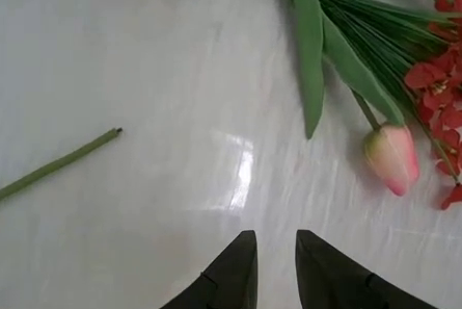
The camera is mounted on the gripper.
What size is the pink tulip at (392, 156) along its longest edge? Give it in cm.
4.6 centimetres.

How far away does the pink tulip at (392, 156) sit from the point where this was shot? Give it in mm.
206 millimetres.

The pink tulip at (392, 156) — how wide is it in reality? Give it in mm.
29 millimetres.

